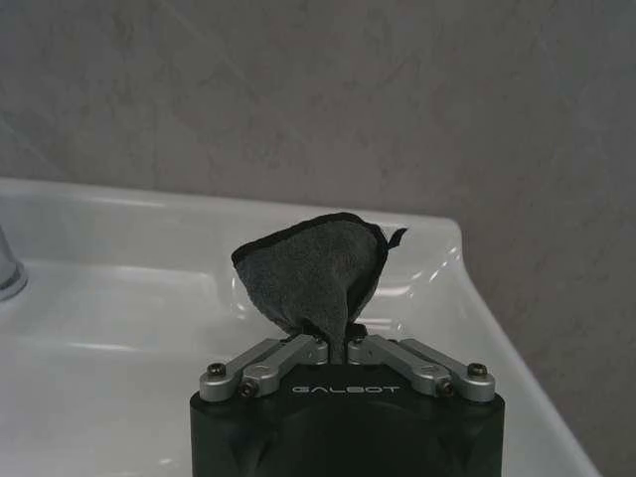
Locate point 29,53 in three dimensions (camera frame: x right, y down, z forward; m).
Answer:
(-0.209, -0.138, 0.282)

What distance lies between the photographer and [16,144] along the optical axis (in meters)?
0.315

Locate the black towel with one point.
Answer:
(312,272)

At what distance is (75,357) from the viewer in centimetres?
27.8

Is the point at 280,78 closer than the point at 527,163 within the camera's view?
Yes

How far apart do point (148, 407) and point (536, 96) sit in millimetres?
391

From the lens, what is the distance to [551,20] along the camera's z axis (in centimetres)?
29.7

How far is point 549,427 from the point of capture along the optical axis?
0.220 metres

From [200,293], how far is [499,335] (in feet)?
0.801

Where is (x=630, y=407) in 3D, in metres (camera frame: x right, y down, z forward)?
(0.468, 0.247, 0.564)

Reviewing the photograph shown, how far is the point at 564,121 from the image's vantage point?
34.0 cm

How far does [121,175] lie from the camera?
335 mm

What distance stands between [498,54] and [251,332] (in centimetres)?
29.9

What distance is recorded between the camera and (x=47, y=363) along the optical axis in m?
0.274

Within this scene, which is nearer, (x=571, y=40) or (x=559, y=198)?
(x=571, y=40)

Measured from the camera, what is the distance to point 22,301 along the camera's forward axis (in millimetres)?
303

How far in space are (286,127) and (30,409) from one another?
27.4 cm
